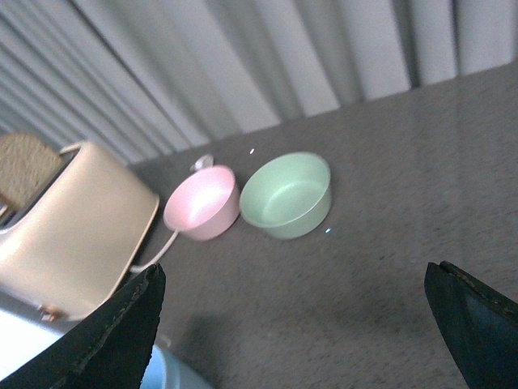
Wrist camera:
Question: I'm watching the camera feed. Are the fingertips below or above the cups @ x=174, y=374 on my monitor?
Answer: In the photo, the fingertips are above the cups @ x=174, y=374.

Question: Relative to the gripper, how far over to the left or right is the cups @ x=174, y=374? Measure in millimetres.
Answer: 73 mm left, more or less.

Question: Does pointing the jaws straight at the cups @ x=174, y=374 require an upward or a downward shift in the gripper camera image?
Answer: Go down to aim at the cups @ x=174, y=374.

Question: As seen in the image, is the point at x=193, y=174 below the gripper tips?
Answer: No.

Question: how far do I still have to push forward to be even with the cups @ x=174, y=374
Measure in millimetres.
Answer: Close to 67 mm.

